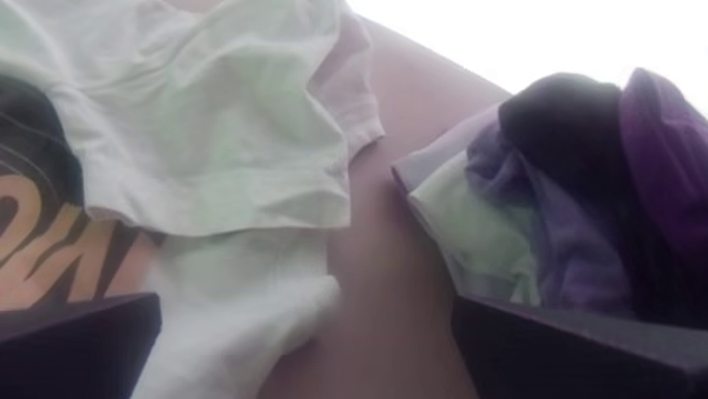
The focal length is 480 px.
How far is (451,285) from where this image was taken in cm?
30.7

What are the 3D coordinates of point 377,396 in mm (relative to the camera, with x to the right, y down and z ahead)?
(15, 110, 248)

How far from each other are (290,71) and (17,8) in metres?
0.23

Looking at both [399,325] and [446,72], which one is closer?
[399,325]

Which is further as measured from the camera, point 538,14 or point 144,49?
point 538,14

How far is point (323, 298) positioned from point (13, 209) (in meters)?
0.19

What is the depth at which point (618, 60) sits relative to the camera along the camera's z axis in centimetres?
53.2

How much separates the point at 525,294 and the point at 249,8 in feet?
0.83

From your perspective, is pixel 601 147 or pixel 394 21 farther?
pixel 394 21

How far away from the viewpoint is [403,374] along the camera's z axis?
26.1 centimetres

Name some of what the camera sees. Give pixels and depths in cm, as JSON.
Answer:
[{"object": "shirt", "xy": [199, 351], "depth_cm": 19.2}]

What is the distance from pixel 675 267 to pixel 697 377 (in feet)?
0.56

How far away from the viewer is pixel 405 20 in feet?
1.61

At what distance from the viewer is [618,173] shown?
19.4 centimetres

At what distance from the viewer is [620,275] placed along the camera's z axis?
196 mm

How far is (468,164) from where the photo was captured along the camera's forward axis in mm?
268

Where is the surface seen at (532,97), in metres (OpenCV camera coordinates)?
(0.090, -0.050, 0.223)

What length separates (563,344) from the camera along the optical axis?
2.74 inches
